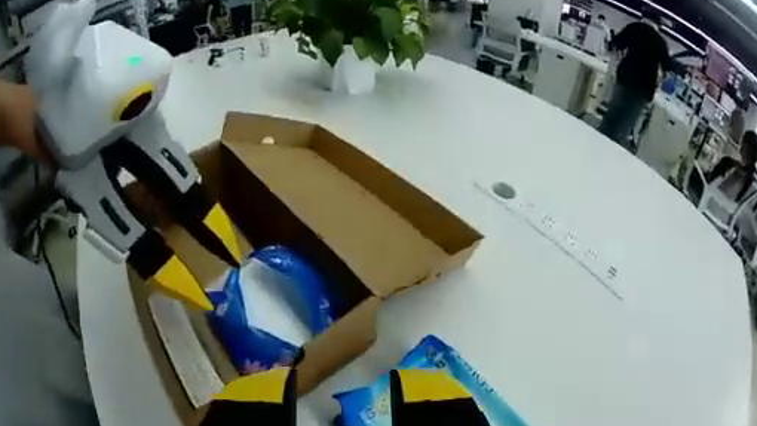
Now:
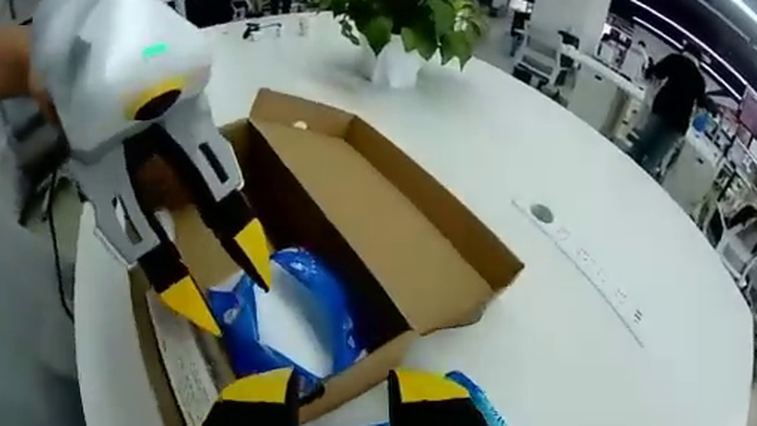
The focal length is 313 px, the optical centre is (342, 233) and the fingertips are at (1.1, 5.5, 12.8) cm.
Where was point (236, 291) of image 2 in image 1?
[225, 289]
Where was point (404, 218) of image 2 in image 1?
[368, 210]
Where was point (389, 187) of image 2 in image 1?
[353, 185]
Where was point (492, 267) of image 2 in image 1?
[452, 241]
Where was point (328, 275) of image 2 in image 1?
[303, 264]
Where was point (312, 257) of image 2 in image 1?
[288, 251]
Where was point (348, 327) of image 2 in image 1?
[325, 306]
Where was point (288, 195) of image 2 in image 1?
[263, 203]
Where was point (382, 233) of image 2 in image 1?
[346, 223]
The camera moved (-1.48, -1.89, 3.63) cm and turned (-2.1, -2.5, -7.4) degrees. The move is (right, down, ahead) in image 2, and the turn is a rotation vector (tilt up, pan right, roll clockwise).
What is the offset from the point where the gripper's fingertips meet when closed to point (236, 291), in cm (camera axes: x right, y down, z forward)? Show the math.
Match in image 1: (225, 289)
Lens distortion: small
Without the rotation = (225, 289) rotated by (2.1, 2.5, 7.4) degrees = (235, 262)
Shift in y = 262 − 291 = -29 px
Pixels from centre = 262 − 233 = 29 px
Depth = (focal length × move down − pixels from centre × move ahead) / shift = (313 × (-1.89) − 29 × 3.63) / (-29) = (-591.57 − 105.27) / (-29) = -696.84 / (-29) = 24.0 cm
Right of the camera ≈ -8.6 cm
Down from the camera ≈ 4.7 cm
Offset = (right, down, depth) − fingertips = (-8.6, 4.7, 24.0) − (1.1, 5.5, 12.8) = (-9.7, -0.8, 11.2) cm
Would the fingertips close on that exact spot? no
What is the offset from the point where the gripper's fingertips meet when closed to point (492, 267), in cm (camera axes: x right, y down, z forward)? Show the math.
Match in image 1: (452, 241)
Lens distortion: too large to triangulate
Estimated depth ≈ 28.3 cm
Right of the camera ≈ 14.8 cm
Down from the camera ≈ 3.4 cm
Offset = (right, down, depth) − fingertips = (14.8, 3.4, 28.3) − (1.1, 5.5, 12.8) = (13.7, -2.1, 15.5) cm
Would the fingertips close on that exact spot? no
